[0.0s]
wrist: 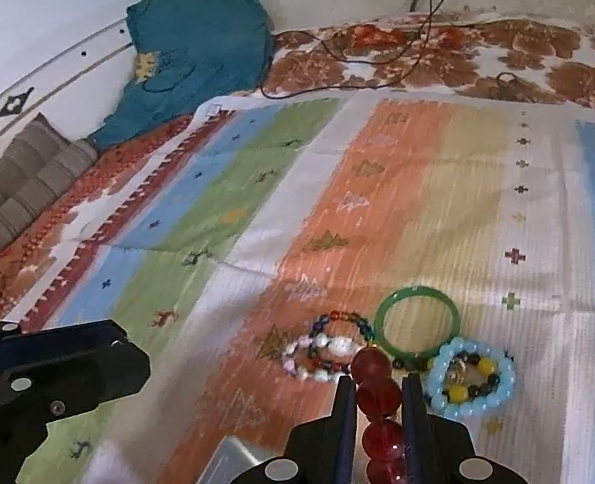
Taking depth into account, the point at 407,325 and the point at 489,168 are 25 cm apart.
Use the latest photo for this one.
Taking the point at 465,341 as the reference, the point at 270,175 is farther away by 27 cm.
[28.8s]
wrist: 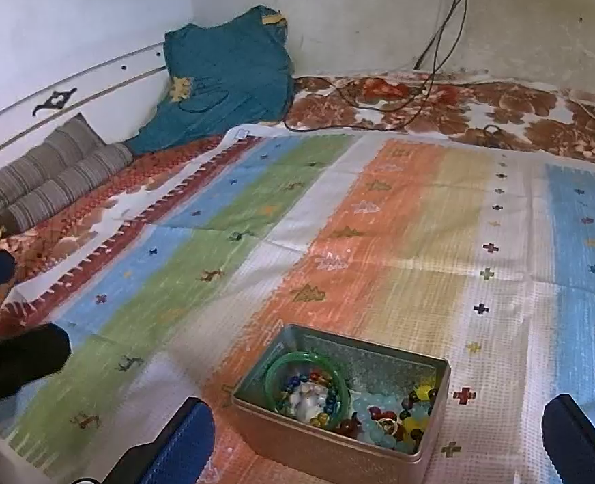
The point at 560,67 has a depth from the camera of 86 cm.
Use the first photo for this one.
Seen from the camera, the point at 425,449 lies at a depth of 8 cm.
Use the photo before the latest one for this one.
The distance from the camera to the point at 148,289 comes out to 46 cm.
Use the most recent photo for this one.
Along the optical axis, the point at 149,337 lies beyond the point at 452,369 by 9 cm.
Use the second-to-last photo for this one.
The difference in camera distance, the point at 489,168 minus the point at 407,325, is 13 cm.
